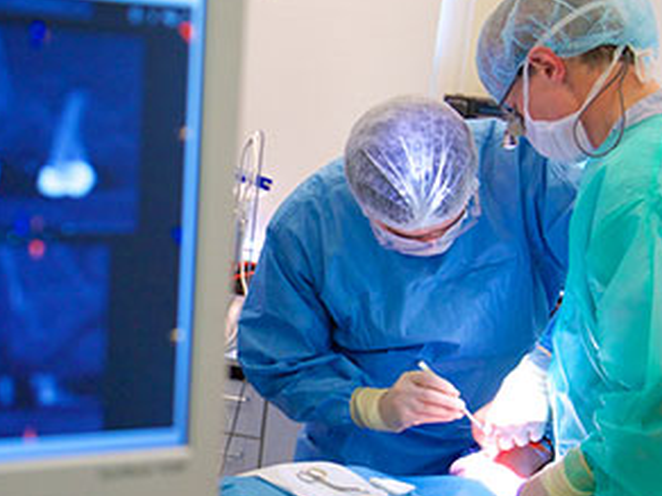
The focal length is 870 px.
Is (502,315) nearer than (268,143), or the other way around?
(502,315)

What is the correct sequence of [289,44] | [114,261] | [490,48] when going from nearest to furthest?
[114,261], [490,48], [289,44]

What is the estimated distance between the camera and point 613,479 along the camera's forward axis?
122cm

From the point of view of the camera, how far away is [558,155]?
1562 millimetres

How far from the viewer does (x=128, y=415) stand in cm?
64

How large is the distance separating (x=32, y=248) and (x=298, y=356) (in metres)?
1.11

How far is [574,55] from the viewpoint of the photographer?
1502 mm

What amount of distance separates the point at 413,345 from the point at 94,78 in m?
1.16

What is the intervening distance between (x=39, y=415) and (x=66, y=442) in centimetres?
3

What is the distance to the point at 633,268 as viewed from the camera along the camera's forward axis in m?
1.16

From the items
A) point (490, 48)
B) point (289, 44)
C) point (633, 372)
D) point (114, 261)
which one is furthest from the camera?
point (289, 44)

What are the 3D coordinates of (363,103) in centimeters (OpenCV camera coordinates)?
(12, -55, 339)

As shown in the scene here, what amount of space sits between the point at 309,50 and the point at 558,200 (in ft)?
5.80

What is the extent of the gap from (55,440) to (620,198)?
33.3 inches

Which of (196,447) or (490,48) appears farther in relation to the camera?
(490,48)

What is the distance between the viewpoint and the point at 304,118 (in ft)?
10.8

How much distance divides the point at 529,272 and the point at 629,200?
0.54 m

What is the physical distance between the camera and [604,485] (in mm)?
1239

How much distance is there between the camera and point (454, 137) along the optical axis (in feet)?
5.08

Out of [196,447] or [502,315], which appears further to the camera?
[502,315]

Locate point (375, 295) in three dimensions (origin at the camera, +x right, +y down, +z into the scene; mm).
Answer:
(79, 89, 1661)

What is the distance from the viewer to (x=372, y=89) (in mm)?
3392

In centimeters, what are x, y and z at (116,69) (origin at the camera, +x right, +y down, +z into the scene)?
(-15, -13, 61)
